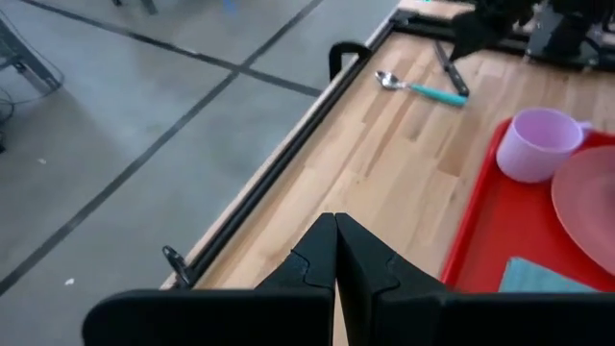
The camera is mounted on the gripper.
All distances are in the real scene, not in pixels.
straight-line distance point (232, 259) to point (156, 60): 8 feet
depth of point (156, 60): 8 feet
camera-to-point (53, 109) distance: 7 feet
depth to point (77, 194): 6 feet
point (143, 129) camera depth: 7 feet
